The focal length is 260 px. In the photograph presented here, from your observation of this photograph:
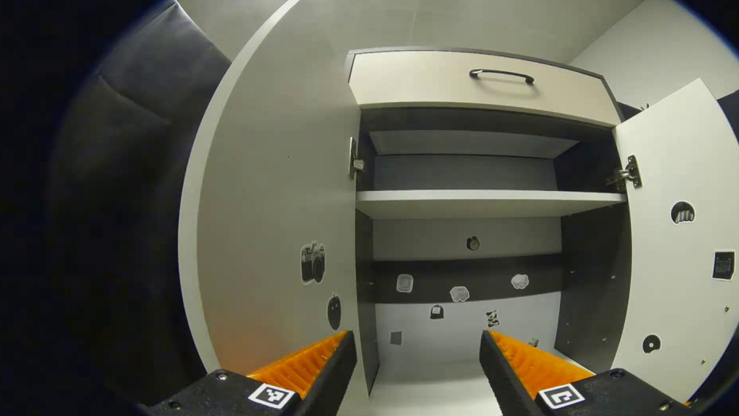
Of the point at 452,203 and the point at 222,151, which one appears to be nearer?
the point at 222,151

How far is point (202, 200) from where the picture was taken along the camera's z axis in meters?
0.089

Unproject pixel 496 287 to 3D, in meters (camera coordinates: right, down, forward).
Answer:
(0.294, 0.214, 0.516)

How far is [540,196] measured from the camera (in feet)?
1.030

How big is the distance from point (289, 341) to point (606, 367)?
0.587m

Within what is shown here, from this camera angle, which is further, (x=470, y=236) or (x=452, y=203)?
(x=470, y=236)

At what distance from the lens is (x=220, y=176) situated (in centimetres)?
10.0

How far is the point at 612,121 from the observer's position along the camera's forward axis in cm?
27.3

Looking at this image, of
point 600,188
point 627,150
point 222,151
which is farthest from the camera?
point 600,188

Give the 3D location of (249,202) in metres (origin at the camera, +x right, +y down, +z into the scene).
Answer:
(-0.064, -0.004, 0.123)

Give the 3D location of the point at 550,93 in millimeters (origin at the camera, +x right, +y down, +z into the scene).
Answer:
(289, -231, 304)

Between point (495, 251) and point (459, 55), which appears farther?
point (495, 251)

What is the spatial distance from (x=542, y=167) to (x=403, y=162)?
366 mm

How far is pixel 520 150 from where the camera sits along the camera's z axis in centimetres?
51.0

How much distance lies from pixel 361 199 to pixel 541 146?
1.416 ft

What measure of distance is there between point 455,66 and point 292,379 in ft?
1.537

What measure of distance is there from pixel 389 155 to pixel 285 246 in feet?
1.658

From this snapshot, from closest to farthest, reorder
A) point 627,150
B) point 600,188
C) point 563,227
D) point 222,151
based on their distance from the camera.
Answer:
point 222,151 → point 627,150 → point 600,188 → point 563,227

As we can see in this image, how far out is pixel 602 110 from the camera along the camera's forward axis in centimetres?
27.9

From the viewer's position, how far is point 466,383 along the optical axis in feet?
1.422

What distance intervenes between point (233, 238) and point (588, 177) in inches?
23.85

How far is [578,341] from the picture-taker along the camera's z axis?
36.1cm

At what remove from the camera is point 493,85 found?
1.063ft
